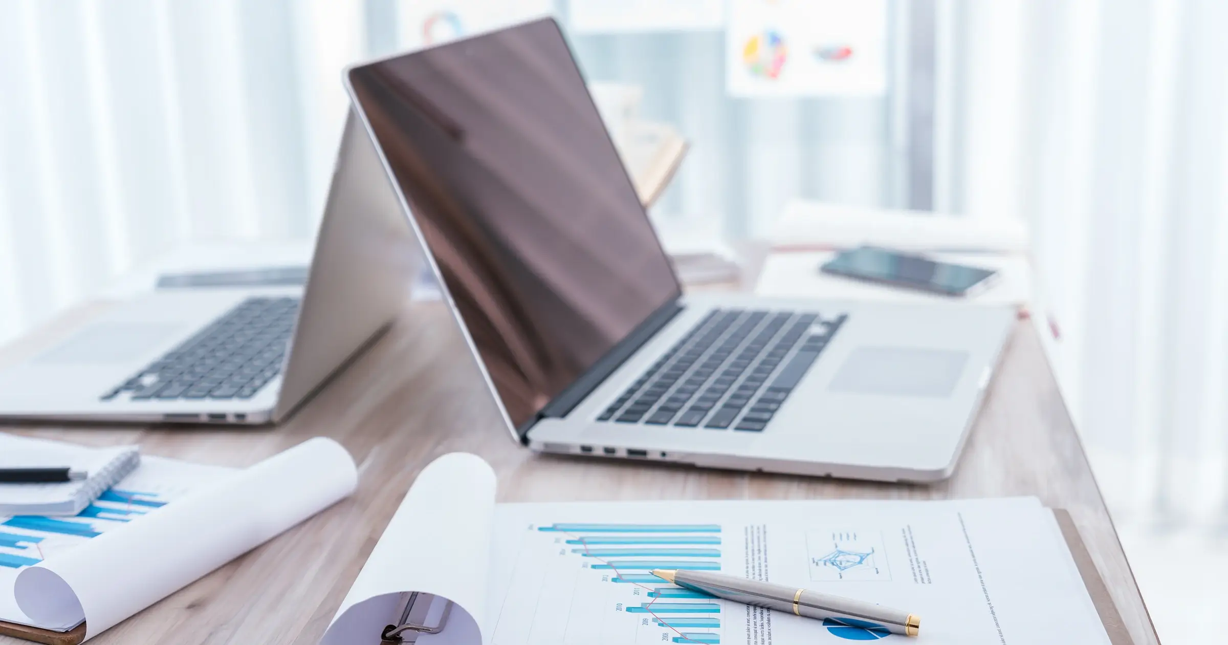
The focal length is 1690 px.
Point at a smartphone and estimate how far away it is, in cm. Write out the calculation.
Location: (910, 272)
Endpoints: (826, 263), (991, 283)
Span in the image = sqrt((991 - 826)^2 + (283 - 263)^2) = 166 px
Real span: about 12.6 cm
Depth = focal length * real span / span in the image = 1690 * 12.6 / 166 = 128.3 cm
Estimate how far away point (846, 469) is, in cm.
92.1
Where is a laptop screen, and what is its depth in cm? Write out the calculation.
Location: (519, 204)
Endpoints: (445, 46), (592, 363)
Span in the image = sqrt((592 - 445)^2 + (363 - 46)^2) = 349 px
Real span: about 22.1 cm
Depth = focal length * real span / span in the image = 1690 * 22.1 / 349 = 107.0 cm
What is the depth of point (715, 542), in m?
0.864
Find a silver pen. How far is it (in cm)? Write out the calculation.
Location: (792, 601)
Endpoints: (652, 572), (920, 625)
Span in the image = sqrt((920 - 652)^2 + (625 - 572)^2) = 273 px
Real span: about 13.0 cm
Depth = focal length * real span / span in the image = 1690 * 13.0 / 273 = 80.5 cm
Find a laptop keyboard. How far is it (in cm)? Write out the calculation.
Location: (727, 371)
Endpoints: (599, 421), (845, 317)
Span in the image = sqrt((845 - 599)^2 + (421 - 317)^2) = 267 px
Real span: about 16.7 cm
Depth = focal length * real span / span in the image = 1690 * 16.7 / 267 = 105.7 cm
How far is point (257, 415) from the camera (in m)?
1.033
